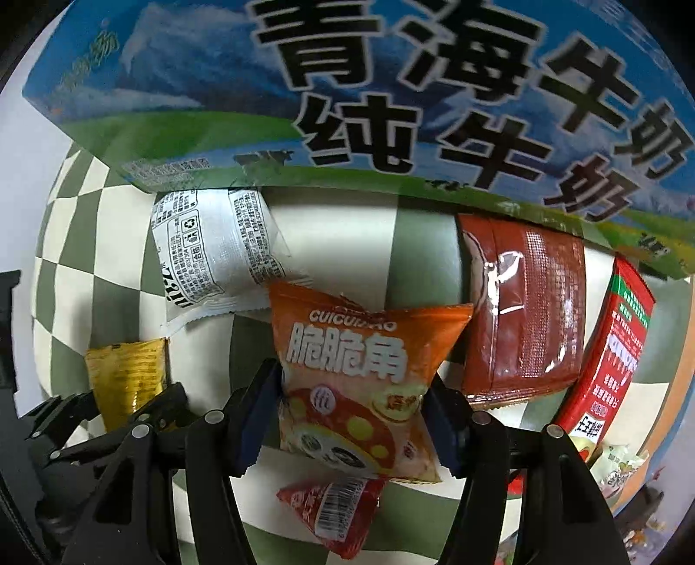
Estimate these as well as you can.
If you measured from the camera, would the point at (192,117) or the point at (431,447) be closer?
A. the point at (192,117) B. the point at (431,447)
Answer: A. the point at (192,117)
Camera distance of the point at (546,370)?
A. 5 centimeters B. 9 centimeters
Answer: B. 9 centimeters
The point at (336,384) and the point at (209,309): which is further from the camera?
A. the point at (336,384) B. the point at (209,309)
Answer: B. the point at (209,309)
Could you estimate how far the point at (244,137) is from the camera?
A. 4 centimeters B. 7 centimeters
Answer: B. 7 centimeters
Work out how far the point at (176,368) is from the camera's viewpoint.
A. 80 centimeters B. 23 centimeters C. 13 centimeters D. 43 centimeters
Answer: C. 13 centimeters
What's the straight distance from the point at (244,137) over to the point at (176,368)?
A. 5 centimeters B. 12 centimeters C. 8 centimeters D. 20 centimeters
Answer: B. 12 centimeters
